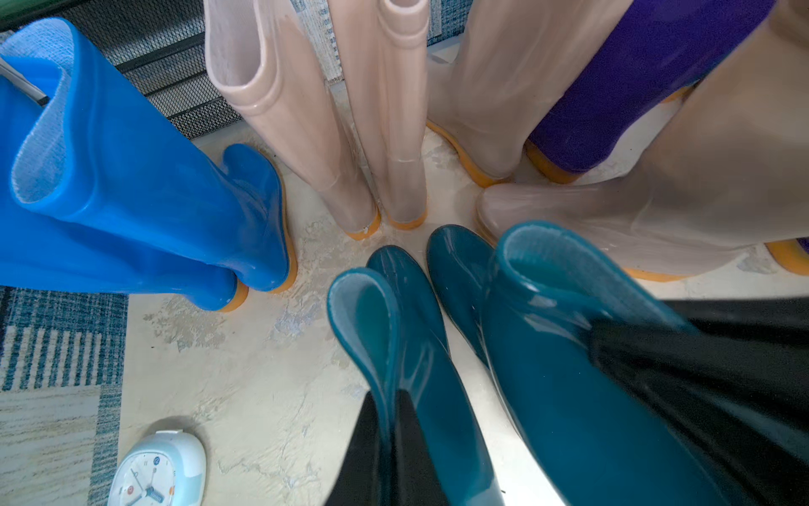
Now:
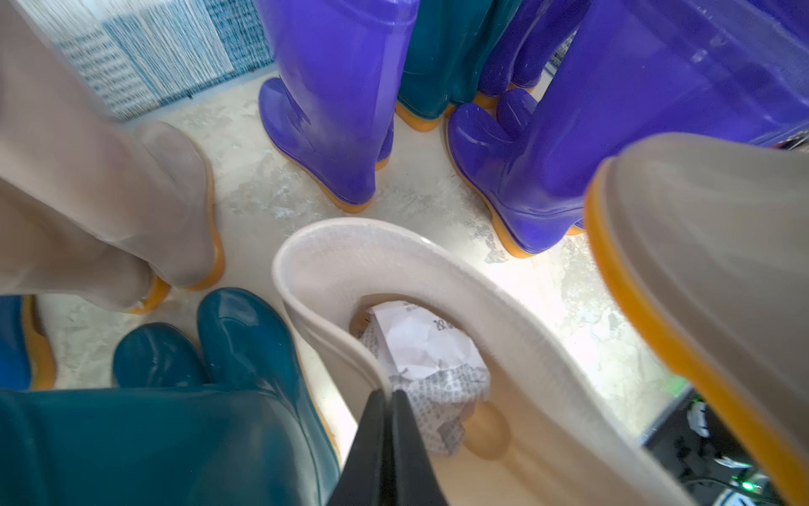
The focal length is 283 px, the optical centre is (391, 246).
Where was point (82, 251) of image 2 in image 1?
[354, 172]
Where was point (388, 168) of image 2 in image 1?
hidden
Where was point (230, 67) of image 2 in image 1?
[441, 31]
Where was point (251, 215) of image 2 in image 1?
[452, 171]
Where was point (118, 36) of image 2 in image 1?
out of view
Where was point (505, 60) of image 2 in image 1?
out of view
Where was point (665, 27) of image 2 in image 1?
out of view
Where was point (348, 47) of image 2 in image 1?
out of view
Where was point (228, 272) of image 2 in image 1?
[429, 219]
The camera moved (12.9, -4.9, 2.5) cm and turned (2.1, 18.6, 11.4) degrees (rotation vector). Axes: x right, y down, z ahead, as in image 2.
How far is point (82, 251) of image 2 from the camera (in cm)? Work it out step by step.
Match in image 1: (354, 172)
Lens distortion: small
With the camera's turn undone = (354, 172) rotated by (-2.1, -18.6, -11.4) degrees = (239, 195)
Shift in x = 239 - 82 = 157 px
Pixels from centre = 239 - 391 = -152 px
Depth = (focal length * move right - pixels from centre * move ahead) / shift = (283 * 12.9 - (-152) * 2.5) / 157 = (3650.7 - (-380)) / 157 = 4030.7 / 157 = 25.7 cm
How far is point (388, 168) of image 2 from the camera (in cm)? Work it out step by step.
Match in image 1: hidden, so can't triangulate
Depth ≈ 43.8 cm
